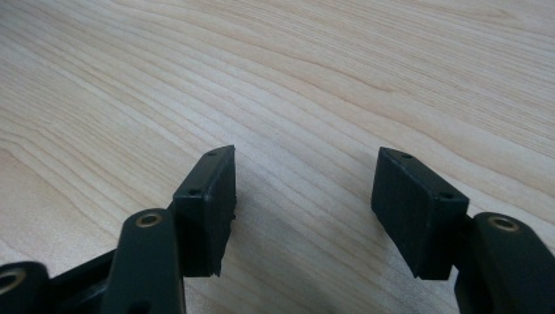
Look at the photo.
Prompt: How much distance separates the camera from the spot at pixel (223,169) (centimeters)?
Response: 8.0 centimeters.

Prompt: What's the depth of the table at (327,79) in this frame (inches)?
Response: 5.5 inches.

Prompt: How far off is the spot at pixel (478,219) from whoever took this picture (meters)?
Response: 0.063 meters.

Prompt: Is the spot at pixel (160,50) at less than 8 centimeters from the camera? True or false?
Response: False.

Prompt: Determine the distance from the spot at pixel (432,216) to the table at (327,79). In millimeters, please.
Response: 92 millimeters.

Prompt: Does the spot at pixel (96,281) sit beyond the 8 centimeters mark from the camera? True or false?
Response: False.

